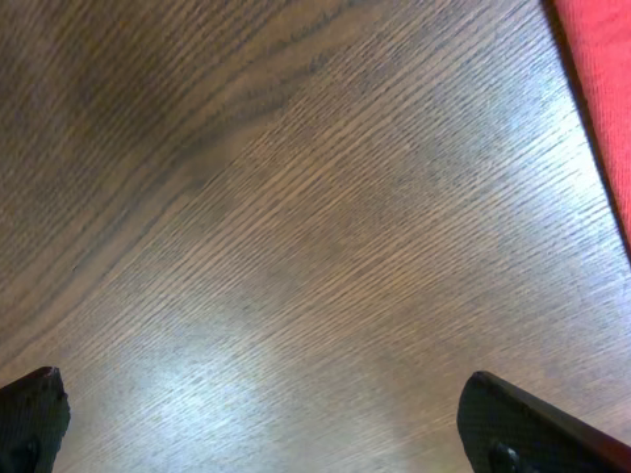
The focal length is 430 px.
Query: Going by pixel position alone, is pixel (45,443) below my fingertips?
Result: Yes.
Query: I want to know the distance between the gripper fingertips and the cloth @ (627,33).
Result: Approximately 14.5 centimetres.
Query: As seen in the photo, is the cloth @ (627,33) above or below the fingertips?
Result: Above.
